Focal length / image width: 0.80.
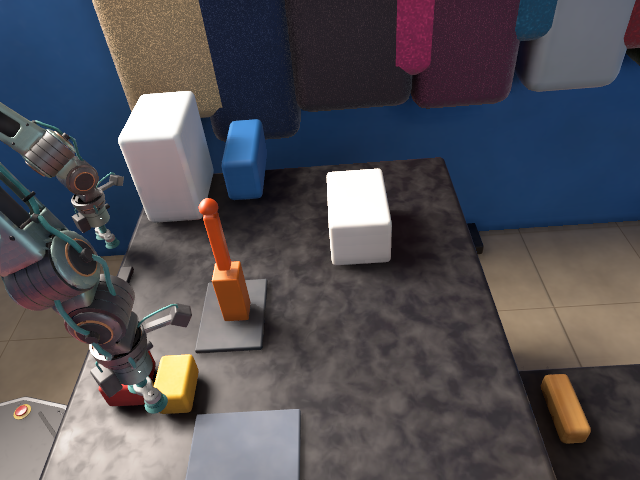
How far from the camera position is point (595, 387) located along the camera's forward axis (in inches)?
42.62

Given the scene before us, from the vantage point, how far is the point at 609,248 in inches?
84.08

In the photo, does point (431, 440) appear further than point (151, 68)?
No

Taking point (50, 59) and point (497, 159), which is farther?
point (497, 159)

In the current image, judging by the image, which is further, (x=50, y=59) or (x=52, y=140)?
(x=50, y=59)

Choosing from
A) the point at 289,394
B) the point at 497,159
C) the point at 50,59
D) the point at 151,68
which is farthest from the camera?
the point at 497,159

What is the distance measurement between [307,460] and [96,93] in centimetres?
152.1

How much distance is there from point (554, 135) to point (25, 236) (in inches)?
74.73

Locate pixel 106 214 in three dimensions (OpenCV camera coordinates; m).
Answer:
(-0.495, -0.059, 1.195)

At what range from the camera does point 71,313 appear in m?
0.59

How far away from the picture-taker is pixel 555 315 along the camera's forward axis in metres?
1.91

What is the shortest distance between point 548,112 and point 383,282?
1.20 meters

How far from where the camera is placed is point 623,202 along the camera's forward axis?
217.8 centimetres

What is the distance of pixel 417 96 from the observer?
1652 millimetres

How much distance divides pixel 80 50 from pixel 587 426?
178.4cm

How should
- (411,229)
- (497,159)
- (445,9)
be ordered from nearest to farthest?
1. (411,229)
2. (445,9)
3. (497,159)

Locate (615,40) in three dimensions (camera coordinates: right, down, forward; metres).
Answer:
(0.873, -0.589, 1.523)

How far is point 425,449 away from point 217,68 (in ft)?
4.02

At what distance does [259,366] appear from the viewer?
3.147 ft

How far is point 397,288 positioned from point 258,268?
1.018 ft

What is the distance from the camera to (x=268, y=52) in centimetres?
153.1

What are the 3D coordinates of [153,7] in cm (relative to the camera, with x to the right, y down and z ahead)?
(-46.5, -64.9, 144.0)

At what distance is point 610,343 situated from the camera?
179.8cm
